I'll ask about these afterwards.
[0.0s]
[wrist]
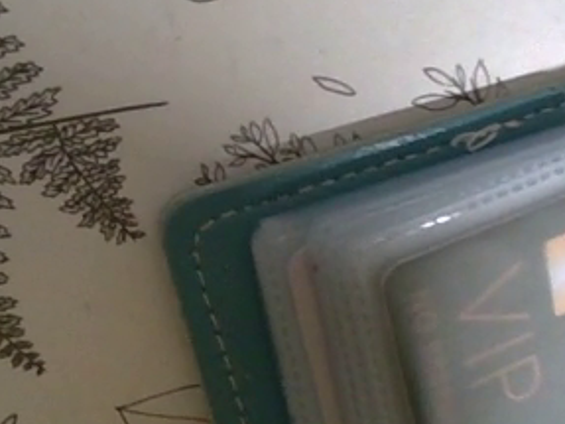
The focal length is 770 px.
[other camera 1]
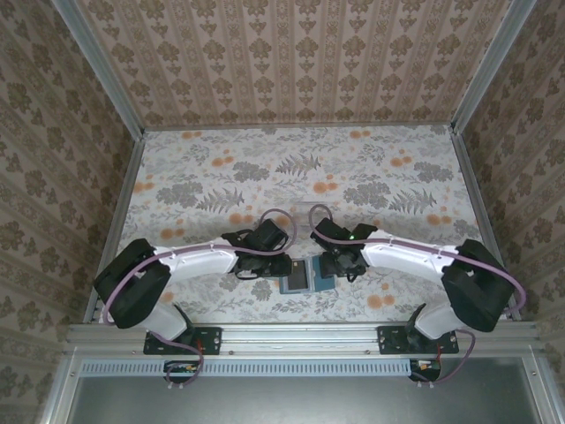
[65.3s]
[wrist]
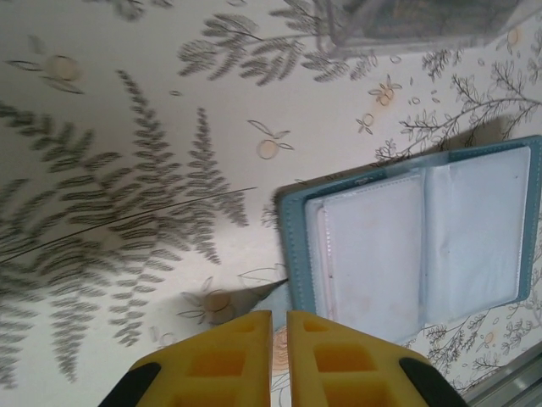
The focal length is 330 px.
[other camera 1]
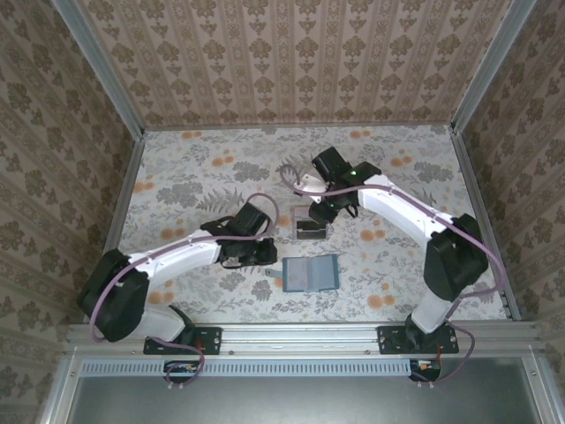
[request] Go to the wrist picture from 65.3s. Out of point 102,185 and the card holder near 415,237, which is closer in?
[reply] I'd say point 102,185.
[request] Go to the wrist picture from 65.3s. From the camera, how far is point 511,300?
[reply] Looks like 20.2 centimetres.
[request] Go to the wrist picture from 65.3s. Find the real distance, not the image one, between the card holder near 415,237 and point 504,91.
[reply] The distance is about 10.4 centimetres.
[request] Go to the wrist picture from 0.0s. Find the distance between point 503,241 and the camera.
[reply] I'd say 9.4 centimetres.
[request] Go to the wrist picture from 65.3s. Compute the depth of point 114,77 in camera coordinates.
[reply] The depth is 10.7 centimetres.
